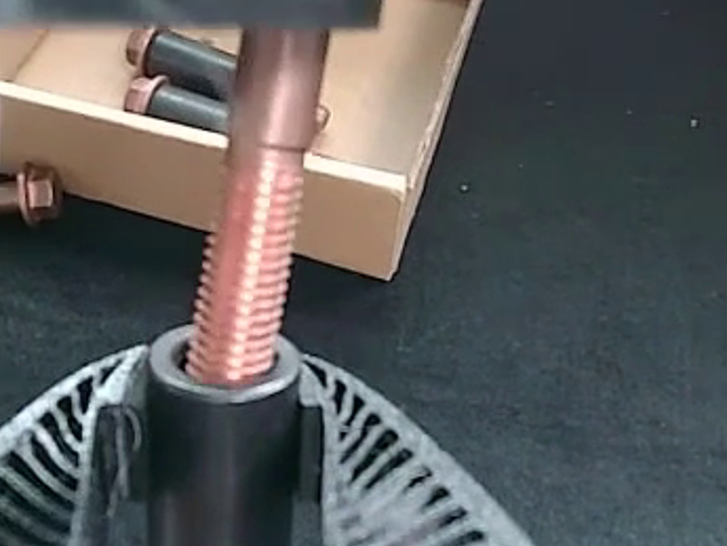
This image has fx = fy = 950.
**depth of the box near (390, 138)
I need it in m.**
0.332m.

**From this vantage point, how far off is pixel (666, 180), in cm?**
33.7cm.

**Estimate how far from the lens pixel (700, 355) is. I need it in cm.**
29.4cm.

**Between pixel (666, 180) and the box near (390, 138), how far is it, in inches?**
3.6in.

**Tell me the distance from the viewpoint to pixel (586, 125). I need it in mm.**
351mm.

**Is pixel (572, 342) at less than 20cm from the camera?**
No.

